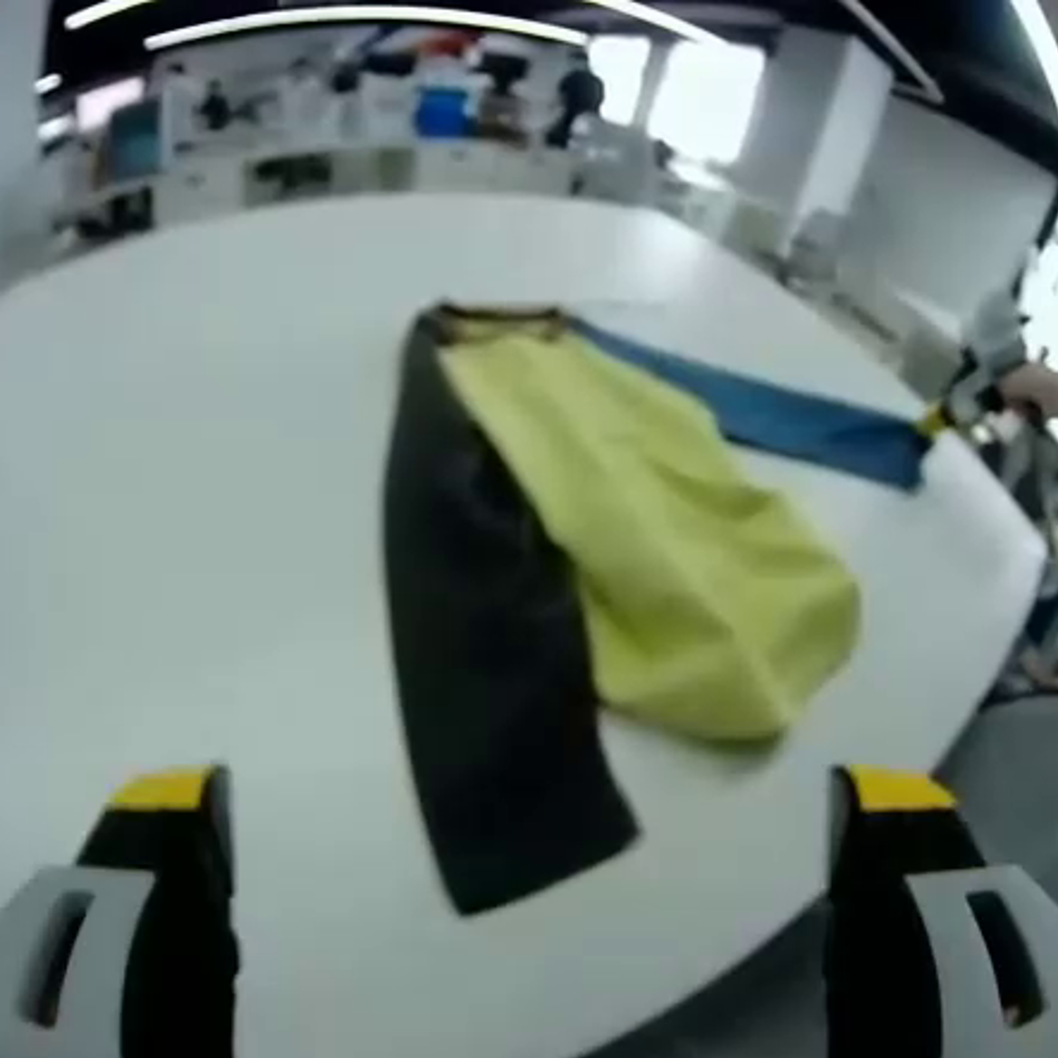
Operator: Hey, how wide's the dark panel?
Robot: Somewhere near 97 millimetres.
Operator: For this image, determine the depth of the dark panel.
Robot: 246 millimetres or so.
